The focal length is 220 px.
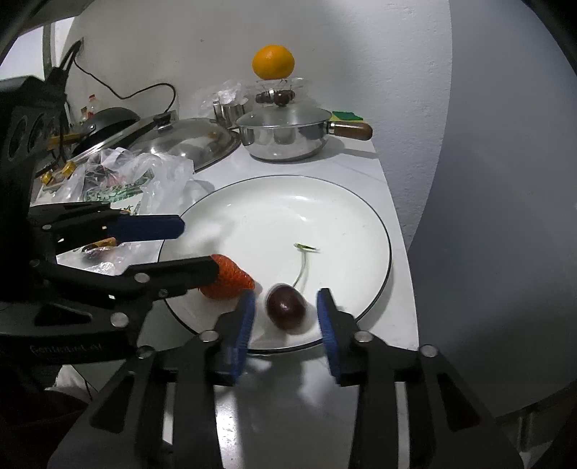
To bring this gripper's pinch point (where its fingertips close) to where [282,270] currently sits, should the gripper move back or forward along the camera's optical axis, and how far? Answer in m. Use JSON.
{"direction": "forward", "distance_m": 0.049}

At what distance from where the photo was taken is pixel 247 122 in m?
0.35

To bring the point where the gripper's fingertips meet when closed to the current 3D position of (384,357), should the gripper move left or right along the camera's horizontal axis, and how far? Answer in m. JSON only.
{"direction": "right", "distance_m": 0.035}

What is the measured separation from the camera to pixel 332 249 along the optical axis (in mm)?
190

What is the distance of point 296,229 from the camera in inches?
8.38

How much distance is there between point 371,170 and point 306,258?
0.21 m

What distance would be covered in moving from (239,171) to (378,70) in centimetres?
47.9

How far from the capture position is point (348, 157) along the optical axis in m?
0.35

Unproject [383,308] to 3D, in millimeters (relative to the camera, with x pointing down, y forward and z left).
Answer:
(56, 151, -75)

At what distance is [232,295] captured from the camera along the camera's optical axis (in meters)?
0.15

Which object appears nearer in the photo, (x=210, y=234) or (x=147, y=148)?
(x=210, y=234)

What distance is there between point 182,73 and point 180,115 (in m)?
0.16

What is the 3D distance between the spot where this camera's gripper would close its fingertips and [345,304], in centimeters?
4.0

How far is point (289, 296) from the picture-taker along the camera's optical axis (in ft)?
0.38

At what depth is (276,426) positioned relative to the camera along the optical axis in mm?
96

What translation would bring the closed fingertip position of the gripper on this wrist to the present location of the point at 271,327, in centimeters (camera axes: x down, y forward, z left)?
(2.3, 0.4, 1.0)

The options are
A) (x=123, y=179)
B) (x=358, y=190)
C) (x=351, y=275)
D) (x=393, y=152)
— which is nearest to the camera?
(x=351, y=275)

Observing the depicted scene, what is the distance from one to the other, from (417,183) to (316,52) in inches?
20.01

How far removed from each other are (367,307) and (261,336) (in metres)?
0.07

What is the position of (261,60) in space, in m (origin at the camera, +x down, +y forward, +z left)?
(-0.376, 0.367, 0.052)

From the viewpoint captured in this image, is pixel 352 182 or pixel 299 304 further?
pixel 352 182

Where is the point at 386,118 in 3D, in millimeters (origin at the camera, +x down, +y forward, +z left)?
(-331, 522, -288)

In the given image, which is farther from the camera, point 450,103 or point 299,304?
point 450,103

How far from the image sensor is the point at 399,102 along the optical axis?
0.48 m

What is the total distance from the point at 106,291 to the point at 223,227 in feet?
0.51

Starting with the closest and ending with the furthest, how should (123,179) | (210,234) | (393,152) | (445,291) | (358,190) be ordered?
1. (210,234)
2. (358,190)
3. (123,179)
4. (445,291)
5. (393,152)

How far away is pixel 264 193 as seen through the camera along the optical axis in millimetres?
238
